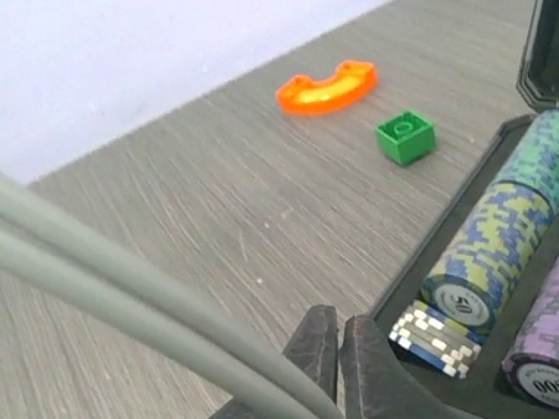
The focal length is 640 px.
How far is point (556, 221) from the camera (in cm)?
30.8
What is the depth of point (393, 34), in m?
0.639
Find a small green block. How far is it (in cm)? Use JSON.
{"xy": [405, 133], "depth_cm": 45.8}
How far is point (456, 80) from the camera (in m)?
0.538
